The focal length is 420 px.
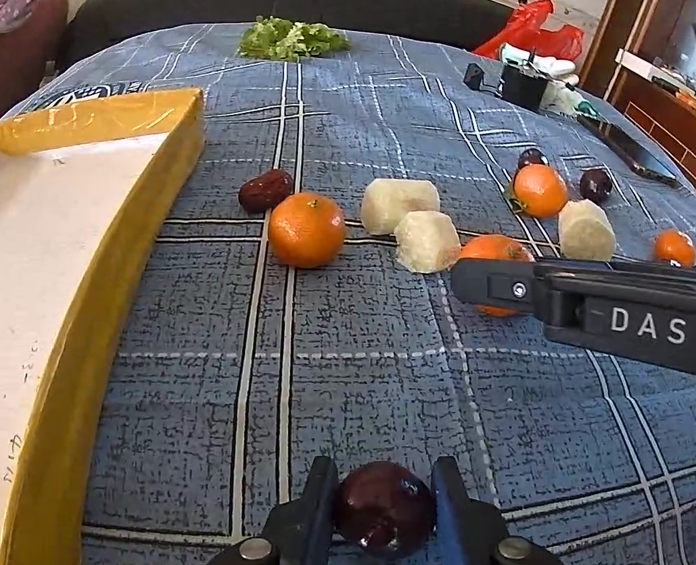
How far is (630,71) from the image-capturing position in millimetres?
1091

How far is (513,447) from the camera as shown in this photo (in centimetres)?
13.2

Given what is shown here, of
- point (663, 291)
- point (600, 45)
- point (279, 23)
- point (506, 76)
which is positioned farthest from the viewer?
point (600, 45)

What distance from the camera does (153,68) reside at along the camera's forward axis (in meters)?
0.422

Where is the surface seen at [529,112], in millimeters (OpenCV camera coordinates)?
(190, -195, 400)

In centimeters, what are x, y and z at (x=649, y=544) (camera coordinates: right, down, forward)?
(11.3, 9.3, 10.2)

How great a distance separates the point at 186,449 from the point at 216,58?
459mm

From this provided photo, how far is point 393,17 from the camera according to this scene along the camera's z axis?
129.7cm

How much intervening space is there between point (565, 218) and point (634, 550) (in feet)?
0.604

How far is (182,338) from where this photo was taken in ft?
0.503

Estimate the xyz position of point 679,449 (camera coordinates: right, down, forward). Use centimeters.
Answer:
(15.2, 6.9, 13.4)

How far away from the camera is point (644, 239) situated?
27.3 centimetres

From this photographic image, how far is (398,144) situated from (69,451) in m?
0.276

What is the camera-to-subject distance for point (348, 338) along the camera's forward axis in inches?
6.41

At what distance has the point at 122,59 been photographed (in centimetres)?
45.5

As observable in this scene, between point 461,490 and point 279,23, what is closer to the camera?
point 461,490

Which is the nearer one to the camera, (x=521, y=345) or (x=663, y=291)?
(x=663, y=291)

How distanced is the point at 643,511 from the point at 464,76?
55.6 centimetres

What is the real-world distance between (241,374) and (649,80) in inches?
57.73

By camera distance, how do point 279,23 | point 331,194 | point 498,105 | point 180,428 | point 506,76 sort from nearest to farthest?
point 180,428, point 331,194, point 498,105, point 506,76, point 279,23

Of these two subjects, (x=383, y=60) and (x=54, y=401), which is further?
(x=383, y=60)

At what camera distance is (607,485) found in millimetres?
121

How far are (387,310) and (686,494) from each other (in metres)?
0.160
